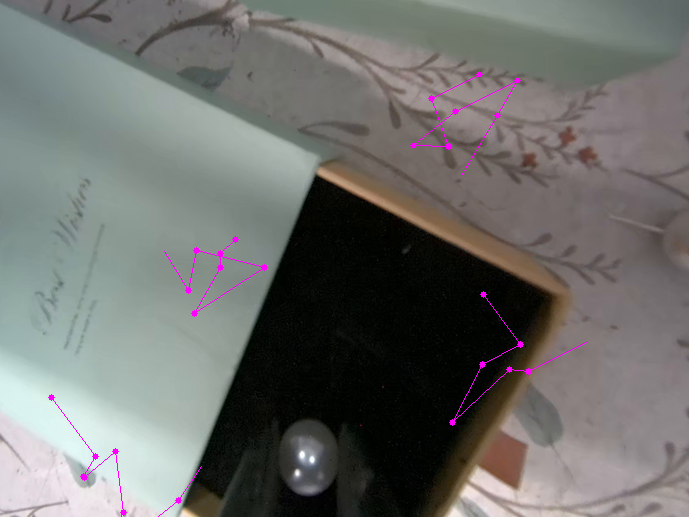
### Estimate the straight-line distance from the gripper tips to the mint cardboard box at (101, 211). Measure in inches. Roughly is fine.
about 3 inches

